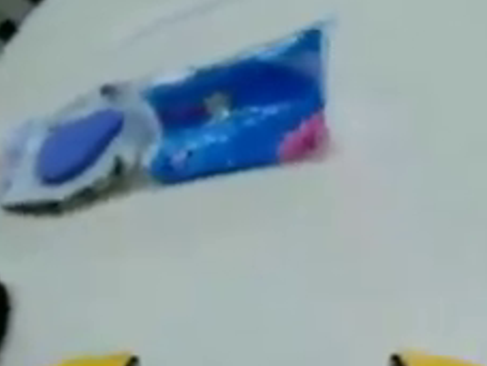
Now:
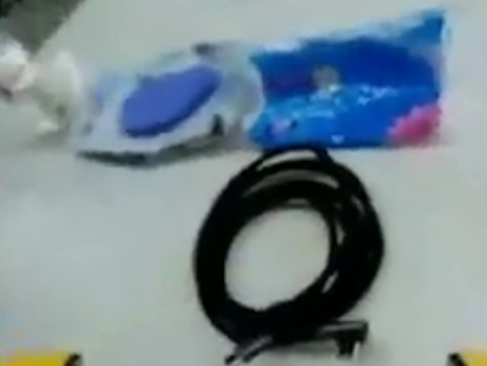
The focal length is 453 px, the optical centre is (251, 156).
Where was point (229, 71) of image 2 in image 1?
[129, 110]
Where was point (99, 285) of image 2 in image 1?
[29, 334]
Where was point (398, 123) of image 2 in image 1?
[286, 139]
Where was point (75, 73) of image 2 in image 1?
out of view
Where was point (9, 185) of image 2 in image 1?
out of view
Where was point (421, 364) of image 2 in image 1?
out of view
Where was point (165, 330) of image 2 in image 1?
out of view
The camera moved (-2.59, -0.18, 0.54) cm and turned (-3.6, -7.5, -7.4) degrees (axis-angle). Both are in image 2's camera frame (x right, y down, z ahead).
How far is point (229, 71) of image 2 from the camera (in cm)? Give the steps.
In image 1: (129, 110)
Lens distortion: small
With the camera's turn undone = (129, 110) rotated by (3.6, 7.5, 7.4) degrees = (198, 71)
Disparity in x = 198 − 229 = -31 px
Pixels from centre = 198 − 251 = -53 px
Depth = (focal length × move right − pixels from centre × move ahead) ÷ disparity = (453 × (-2.59) − (-53) × 0.54) ÷ (-31) = (-1173.27 − (-28.62)) ÷ (-31) = -1144.65 ÷ (-31) = 36.9 cm
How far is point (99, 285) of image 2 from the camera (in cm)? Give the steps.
In image 1: (29, 334)
Lens distortion: too large to triangulate
Estimated depth ≈ 28.7 cm
